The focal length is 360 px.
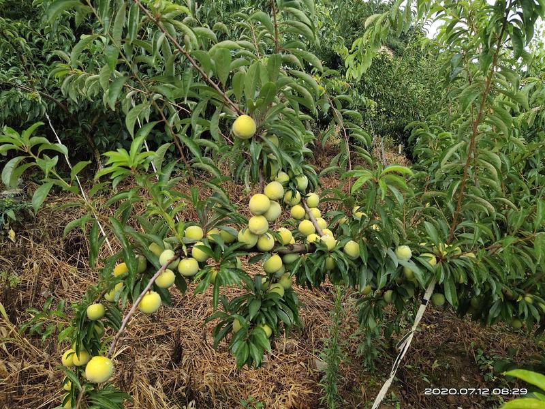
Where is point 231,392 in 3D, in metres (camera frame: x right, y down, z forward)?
(-0.24, 1.11, 2.11)

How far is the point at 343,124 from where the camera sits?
137 centimetres

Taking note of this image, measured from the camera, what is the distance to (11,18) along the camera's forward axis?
325 cm

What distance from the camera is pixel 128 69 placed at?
9.92ft

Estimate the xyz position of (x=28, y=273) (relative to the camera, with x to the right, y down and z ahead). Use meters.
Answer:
(-1.88, 0.53, 2.75)

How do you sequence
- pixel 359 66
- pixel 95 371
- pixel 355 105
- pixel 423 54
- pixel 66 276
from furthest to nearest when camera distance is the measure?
pixel 423 54 > pixel 355 105 > pixel 66 276 > pixel 359 66 > pixel 95 371

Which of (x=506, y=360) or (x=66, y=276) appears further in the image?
(x=66, y=276)

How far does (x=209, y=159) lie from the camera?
3.72ft

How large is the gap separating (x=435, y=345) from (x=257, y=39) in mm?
2358

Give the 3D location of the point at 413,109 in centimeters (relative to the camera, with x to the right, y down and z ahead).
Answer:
(192, -130, 487)

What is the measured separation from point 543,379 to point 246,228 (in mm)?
772

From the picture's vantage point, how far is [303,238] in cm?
126

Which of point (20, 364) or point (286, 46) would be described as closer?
point (286, 46)

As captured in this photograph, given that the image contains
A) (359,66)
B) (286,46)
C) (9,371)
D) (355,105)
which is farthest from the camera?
(355,105)

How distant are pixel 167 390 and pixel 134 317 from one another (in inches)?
25.9

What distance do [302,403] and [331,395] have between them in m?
0.23

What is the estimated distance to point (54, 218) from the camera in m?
3.19

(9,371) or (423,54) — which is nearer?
(9,371)

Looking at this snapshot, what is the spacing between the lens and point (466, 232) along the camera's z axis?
1666 millimetres

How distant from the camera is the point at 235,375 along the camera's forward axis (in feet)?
7.32

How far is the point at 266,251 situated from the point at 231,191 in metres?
2.86

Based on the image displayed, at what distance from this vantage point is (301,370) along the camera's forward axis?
7.72ft

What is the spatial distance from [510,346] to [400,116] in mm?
3288
